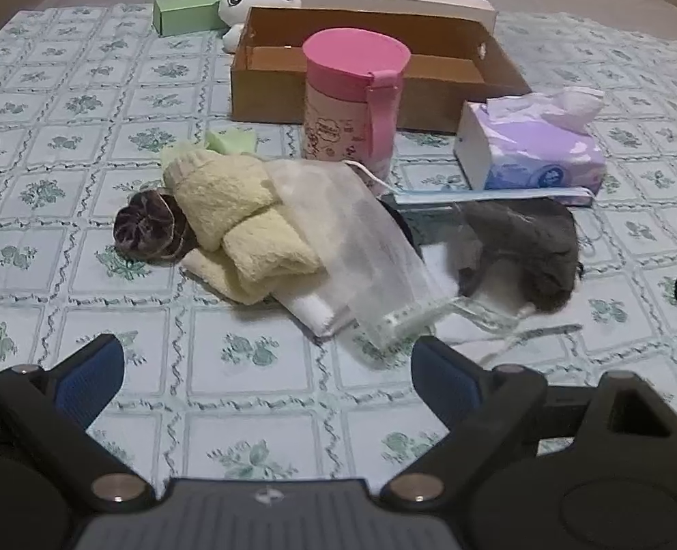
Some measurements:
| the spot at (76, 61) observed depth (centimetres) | 61.2 |
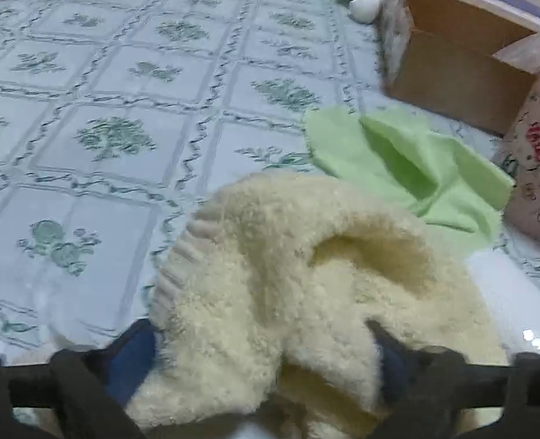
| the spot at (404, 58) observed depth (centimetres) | 31.7 |
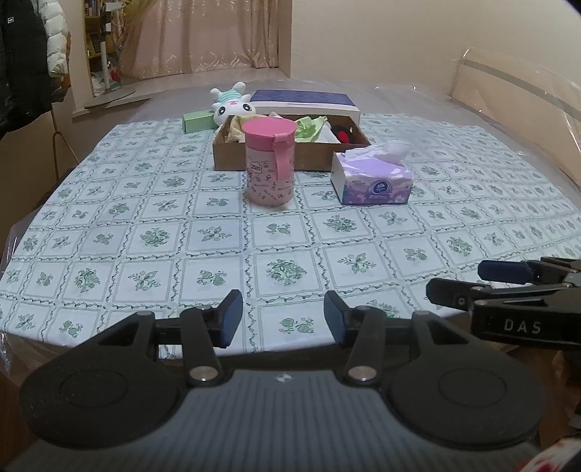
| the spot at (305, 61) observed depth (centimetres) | 139.0 |
